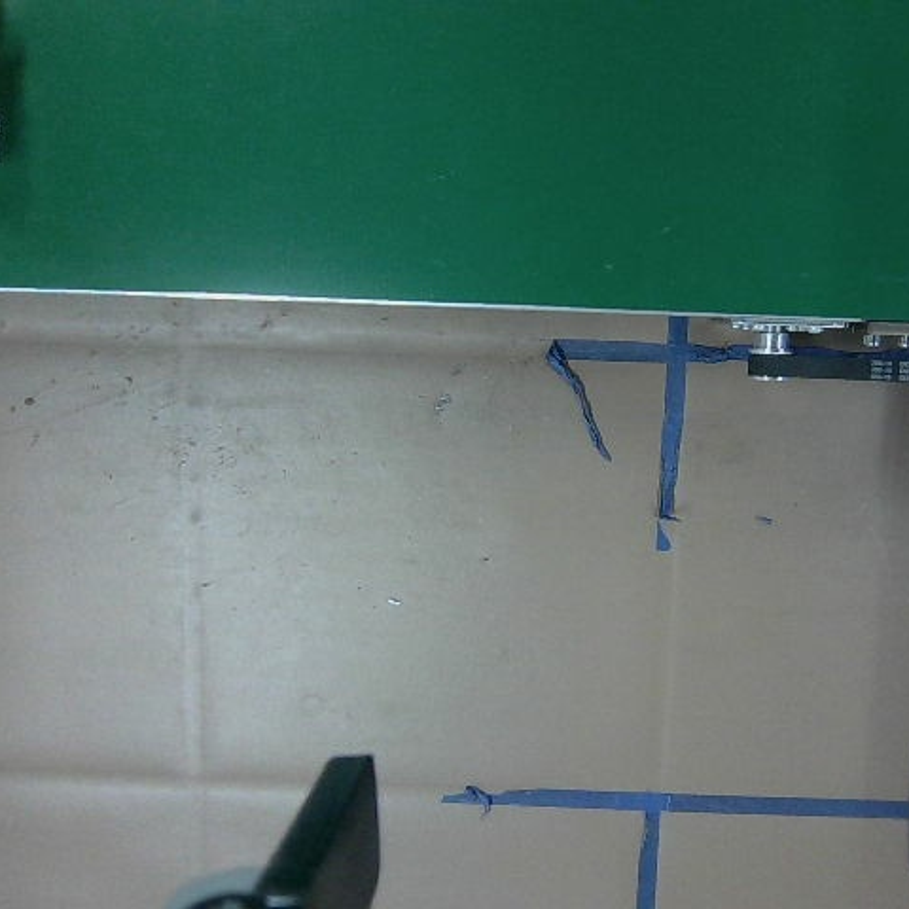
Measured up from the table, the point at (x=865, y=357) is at 5.7 cm.
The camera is 44.7 cm above the table.
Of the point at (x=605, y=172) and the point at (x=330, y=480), the point at (x=605, y=172) is higher.
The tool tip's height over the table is 29.5 cm.
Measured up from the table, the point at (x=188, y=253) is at 7.0 cm.
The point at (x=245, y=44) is 6.8 cm above the table.
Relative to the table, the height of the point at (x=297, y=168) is 6.9 cm.
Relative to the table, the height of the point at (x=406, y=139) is 6.9 cm.
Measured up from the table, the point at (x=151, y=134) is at 6.8 cm.
